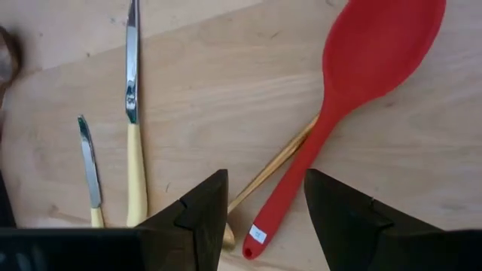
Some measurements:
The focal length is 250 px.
fingertips to the red spoon at (354, 91) (metres; count left and up and forward as positive): -0.050, 0.033, 0.036
L/R offset from the gripper to the wooden spoon at (273, 167) (metres; positive means left): -0.012
forward fingertip travel left to the wooden spoon at (273, 167) (metres): 0.059
